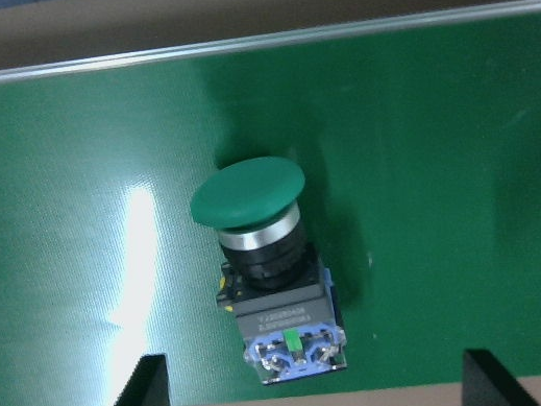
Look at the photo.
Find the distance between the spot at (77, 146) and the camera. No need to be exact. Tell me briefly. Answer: The depth is 7 inches.
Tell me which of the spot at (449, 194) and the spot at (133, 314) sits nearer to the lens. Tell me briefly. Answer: The spot at (449, 194) is nearer the lens.
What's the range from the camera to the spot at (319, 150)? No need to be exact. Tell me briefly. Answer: Its depth is about 7 inches.
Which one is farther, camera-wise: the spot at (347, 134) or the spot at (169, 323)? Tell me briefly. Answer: The spot at (169, 323) is farther.
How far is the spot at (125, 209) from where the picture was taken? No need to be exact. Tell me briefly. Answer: Depth: 7 inches.
